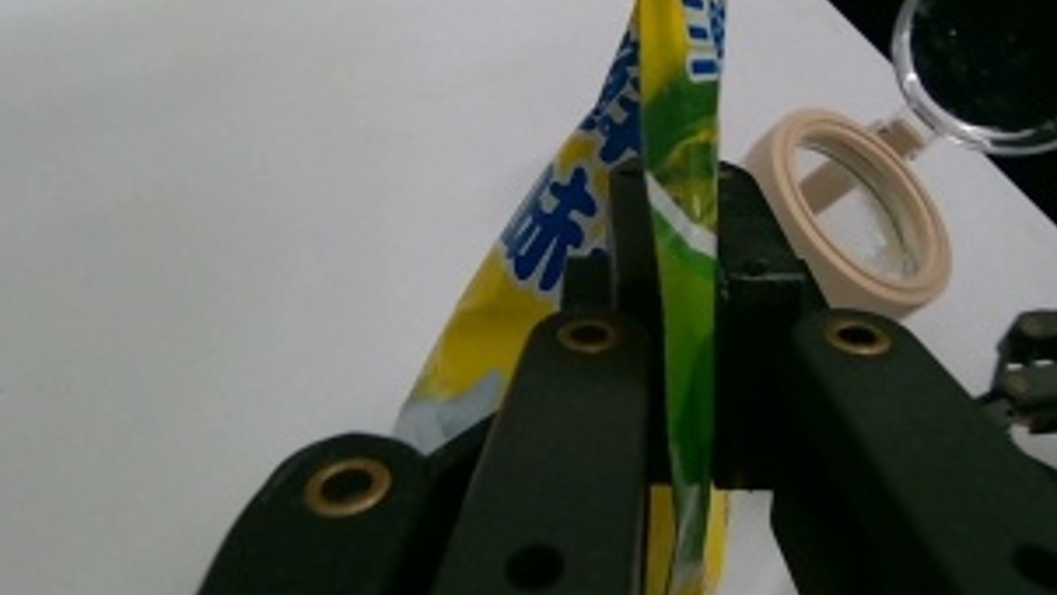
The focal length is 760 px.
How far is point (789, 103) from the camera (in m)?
0.446
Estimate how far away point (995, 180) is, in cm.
50.8
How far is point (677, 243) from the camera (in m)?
0.079
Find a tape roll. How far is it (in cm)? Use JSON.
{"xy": [862, 162], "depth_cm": 28.8}
